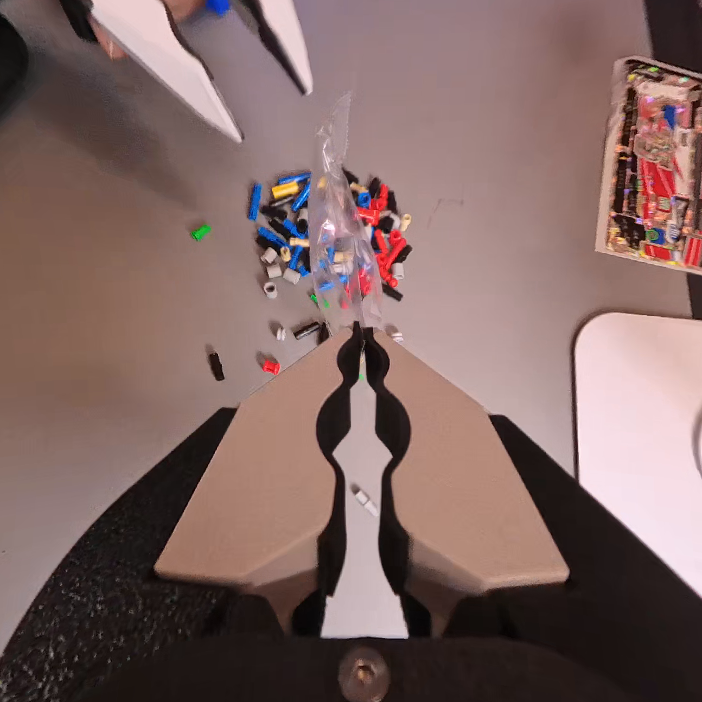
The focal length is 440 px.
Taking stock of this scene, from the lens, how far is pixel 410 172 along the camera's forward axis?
30.0cm

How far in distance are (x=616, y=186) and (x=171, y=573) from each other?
349 mm

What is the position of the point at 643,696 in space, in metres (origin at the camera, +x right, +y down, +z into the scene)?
(0.034, 0.040, 0.048)

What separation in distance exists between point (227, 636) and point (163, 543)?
0.84 inches

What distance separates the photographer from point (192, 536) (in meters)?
0.069

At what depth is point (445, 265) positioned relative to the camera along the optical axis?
0.282 metres

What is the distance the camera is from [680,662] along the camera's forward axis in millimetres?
51

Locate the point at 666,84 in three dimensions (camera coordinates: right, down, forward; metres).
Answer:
(0.235, -0.196, 0.325)

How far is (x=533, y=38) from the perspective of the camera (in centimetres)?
33.5

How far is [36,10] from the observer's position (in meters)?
0.325

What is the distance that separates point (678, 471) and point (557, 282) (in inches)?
5.25

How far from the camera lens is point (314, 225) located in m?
0.163

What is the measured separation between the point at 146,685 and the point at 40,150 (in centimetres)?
34.4

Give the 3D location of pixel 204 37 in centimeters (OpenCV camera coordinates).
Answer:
(-10.3, -22.0, 32.4)

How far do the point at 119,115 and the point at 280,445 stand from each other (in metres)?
0.311

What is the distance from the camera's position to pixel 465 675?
4.7 centimetres

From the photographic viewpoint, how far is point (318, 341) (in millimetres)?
265
